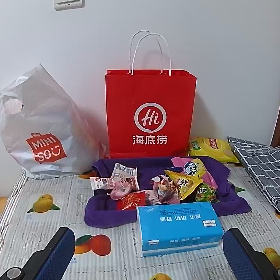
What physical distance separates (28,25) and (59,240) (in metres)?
0.65

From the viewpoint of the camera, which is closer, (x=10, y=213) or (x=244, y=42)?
(x=10, y=213)

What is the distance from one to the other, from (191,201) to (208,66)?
429mm

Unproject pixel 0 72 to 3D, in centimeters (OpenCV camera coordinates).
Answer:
(-44.8, -23.9, 53.8)

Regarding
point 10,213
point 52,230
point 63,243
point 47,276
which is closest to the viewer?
point 47,276

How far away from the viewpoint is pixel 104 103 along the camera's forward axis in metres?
0.64

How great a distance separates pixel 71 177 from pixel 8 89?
300 mm

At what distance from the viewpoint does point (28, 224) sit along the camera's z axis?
0.40 m

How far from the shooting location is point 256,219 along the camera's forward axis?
414 mm

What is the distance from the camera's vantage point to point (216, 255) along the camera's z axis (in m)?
0.34

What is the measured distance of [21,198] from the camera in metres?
0.47

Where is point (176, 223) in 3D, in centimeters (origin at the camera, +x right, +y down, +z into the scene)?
(6.6, 14.7, 34.4)

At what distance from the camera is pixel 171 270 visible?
31.3cm

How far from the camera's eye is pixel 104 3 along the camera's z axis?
0.51 meters

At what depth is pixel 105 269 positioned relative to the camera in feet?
1.02

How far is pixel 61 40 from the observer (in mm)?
536

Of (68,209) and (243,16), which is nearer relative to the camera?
(68,209)

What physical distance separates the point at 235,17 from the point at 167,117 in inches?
16.92

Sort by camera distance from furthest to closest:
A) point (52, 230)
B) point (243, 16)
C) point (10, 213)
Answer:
point (243, 16)
point (10, 213)
point (52, 230)

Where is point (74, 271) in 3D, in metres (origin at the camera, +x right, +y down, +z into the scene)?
(-0.121, 0.230, 0.303)

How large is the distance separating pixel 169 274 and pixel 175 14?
66.5 cm

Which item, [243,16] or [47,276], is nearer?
[47,276]

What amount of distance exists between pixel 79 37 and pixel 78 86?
6.03 inches
